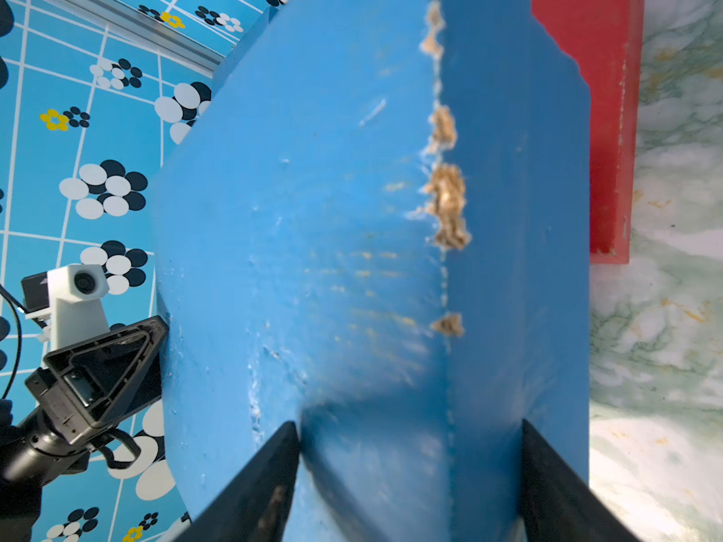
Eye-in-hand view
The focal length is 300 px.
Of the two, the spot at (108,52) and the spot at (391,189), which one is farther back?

spot at (108,52)

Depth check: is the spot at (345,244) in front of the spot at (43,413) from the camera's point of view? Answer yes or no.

Yes.

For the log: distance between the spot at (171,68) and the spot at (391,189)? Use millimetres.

822

